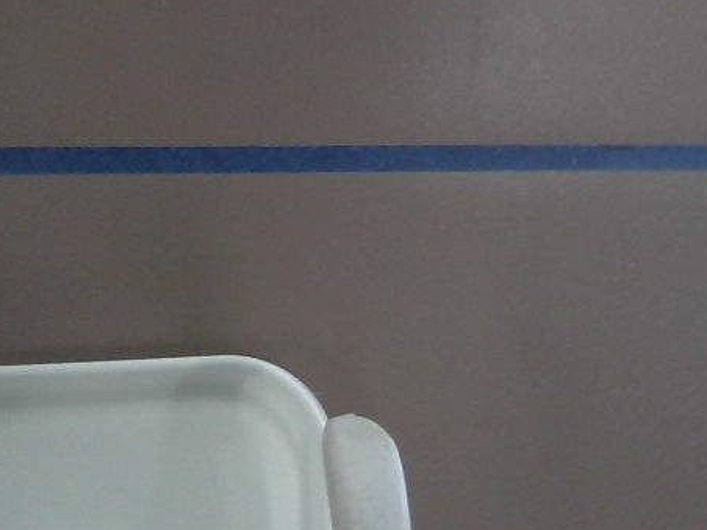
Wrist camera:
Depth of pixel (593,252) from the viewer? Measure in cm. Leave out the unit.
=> 25.9
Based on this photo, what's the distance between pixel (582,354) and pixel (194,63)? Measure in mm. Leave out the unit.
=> 168
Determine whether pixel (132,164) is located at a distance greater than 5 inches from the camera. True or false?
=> true
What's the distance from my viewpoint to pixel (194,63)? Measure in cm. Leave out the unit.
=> 25.7
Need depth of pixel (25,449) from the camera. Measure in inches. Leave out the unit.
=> 8.5
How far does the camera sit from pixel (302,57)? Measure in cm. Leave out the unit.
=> 26.4
